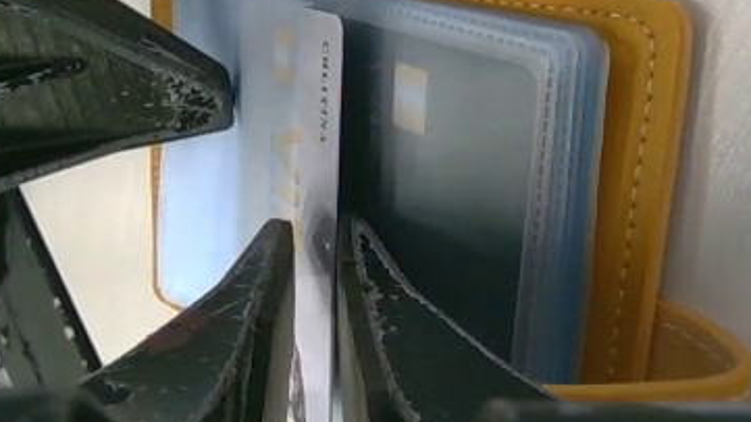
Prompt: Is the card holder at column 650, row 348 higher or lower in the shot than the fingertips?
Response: lower

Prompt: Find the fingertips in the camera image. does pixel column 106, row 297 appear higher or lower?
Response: lower

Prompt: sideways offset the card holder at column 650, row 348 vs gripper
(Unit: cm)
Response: 4.8 to the right

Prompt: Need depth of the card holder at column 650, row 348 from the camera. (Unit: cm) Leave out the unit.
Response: 11.4

